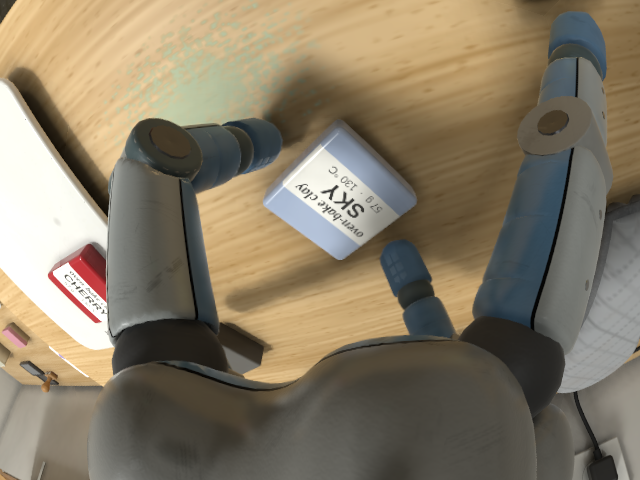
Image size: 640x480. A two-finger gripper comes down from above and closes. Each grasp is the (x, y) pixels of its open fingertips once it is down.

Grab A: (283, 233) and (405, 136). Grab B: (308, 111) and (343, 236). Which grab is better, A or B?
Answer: A

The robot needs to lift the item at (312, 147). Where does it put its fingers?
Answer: [[279, 141], [389, 232]]

